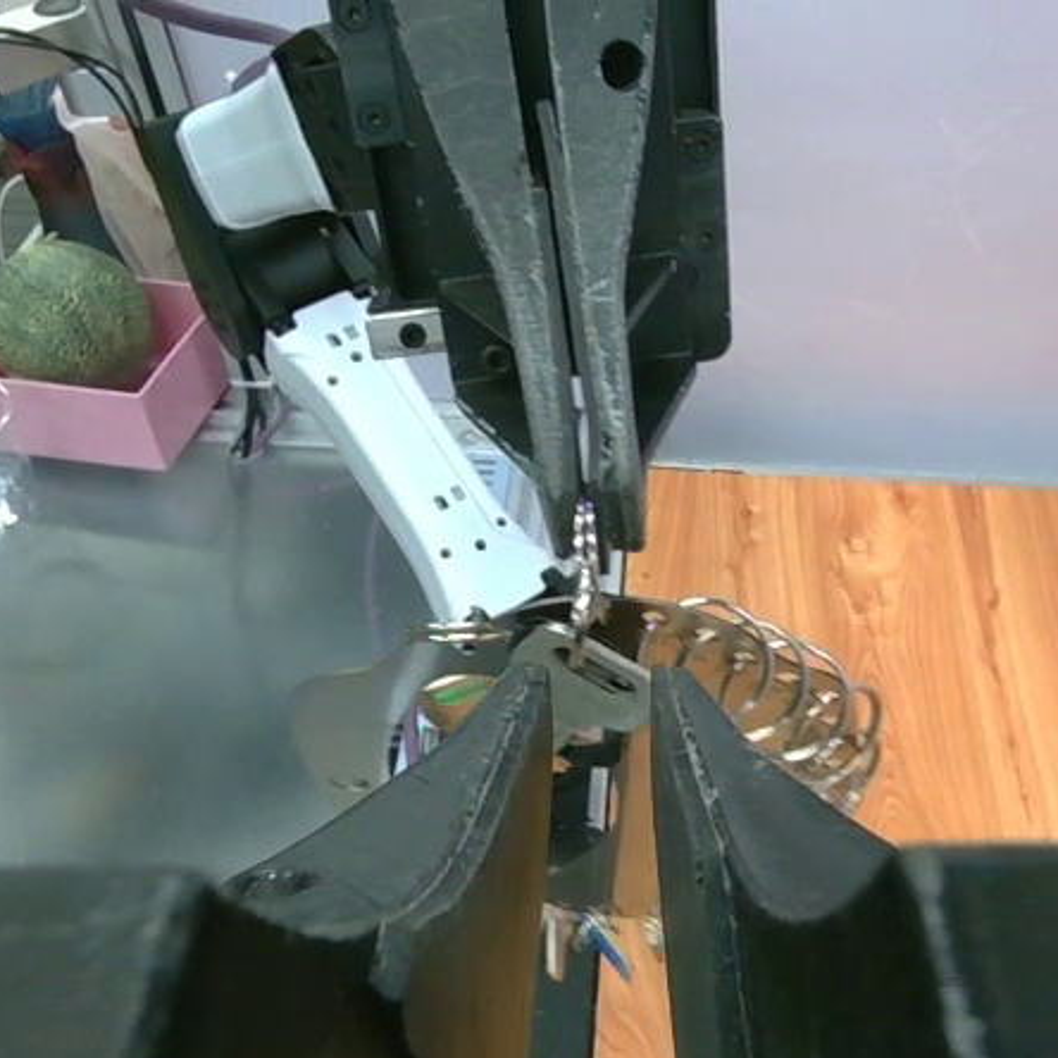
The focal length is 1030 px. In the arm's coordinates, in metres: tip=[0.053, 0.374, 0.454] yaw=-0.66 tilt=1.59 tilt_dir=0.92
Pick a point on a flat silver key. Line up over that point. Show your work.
Flat silver key: at (604, 668)
Where the gripper would land: below the picture
Offset right in the picture ≈ 0.005 m
Offset up in the picture ≈ 0.009 m
Picture right, in the arm's axes = (cos(yaw), sin(yaw)) = (cos(-0.66), sin(-0.66)) = (0.790, -0.613)
Picture up, in the arm's axes = (-sin(yaw), cos(yaw)) = (0.613, 0.790)
Move = offset right * picture right + offset up * picture up = 0.005 * (0.790, -0.613) + 0.009 * (0.613, 0.790) = (0.009, 0.004) m
New position = tip + move = (0.053, 0.374) + (0.009, 0.004) = (0.062, 0.378) m
Distance to move = sqrt(0.009^2 + 0.004^2) = 0.010 m
Lined up to begin with (within 0.02 m)? 0.010 < 0.02, so yes
